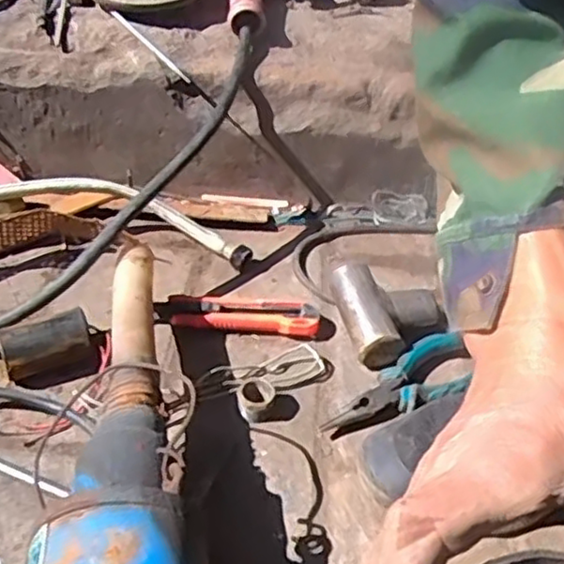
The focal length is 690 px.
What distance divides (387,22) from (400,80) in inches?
4.67

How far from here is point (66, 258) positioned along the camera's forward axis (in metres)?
0.671

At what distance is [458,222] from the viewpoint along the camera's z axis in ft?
1.175

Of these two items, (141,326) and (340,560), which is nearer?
(340,560)

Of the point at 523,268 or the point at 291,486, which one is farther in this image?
the point at 291,486

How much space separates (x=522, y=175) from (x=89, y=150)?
523 millimetres

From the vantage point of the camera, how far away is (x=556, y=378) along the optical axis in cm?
27.5

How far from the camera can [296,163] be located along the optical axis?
2.410ft

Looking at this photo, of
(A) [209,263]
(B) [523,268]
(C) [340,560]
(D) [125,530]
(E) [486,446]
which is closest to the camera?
(E) [486,446]

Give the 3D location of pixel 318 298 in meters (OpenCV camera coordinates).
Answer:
(0.034, 0.015, 0.643)

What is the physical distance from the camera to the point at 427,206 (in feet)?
2.475

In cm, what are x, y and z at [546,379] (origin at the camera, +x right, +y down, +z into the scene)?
(10.4, 3.8, 27.5)

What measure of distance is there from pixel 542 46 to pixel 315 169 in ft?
1.358

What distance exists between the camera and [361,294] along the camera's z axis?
593 mm

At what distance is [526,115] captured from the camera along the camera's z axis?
1.085 feet

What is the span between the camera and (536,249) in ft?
1.032

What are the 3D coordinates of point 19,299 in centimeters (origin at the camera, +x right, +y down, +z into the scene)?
(-23.4, 1.5, 62.1)

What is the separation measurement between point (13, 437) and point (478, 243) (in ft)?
1.185

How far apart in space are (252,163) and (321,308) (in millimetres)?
193

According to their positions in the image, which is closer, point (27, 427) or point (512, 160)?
point (512, 160)

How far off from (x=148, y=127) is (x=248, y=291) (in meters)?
0.206

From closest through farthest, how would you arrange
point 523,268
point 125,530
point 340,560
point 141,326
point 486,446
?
point 486,446, point 523,268, point 125,530, point 340,560, point 141,326

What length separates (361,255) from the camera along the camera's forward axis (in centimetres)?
71.4
